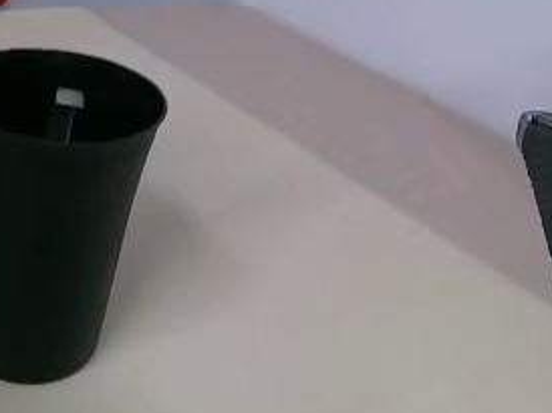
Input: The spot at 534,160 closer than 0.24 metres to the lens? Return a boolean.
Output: true
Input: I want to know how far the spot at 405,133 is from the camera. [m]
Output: roughly 0.625 metres
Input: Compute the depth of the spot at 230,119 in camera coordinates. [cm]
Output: roughly 57.1 centimetres
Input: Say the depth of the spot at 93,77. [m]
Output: roughly 0.309 metres
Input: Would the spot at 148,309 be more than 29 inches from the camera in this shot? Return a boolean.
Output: false
